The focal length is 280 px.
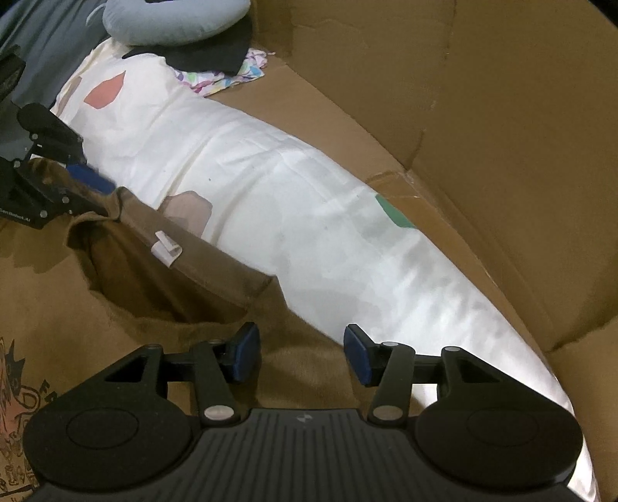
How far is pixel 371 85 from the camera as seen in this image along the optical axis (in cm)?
24.1

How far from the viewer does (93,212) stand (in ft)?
0.622

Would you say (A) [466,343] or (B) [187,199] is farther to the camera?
(B) [187,199]

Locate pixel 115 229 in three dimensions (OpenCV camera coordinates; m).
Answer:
(-0.143, -0.024, 0.182)

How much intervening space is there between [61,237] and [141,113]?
0.166 meters

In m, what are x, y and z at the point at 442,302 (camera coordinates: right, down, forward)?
(0.083, 0.025, 0.151)

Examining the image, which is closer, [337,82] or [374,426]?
[374,426]

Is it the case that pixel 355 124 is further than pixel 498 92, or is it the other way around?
pixel 355 124

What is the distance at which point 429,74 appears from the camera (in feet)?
0.559

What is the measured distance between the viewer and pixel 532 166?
126mm

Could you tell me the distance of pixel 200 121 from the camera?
0.244 m

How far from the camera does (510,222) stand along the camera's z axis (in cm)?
16.0

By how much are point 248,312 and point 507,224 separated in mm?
187

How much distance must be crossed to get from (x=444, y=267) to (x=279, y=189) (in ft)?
0.410

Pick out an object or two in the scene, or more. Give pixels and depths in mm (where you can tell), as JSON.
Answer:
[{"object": "brown shirt", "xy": [58, 294]}, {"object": "white sheet", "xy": [247, 162], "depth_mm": 212}, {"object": "cardboard box", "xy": [464, 97], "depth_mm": 153}]

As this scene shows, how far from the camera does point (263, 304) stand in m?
0.158

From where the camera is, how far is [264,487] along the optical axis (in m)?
0.035

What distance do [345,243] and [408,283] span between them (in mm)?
45
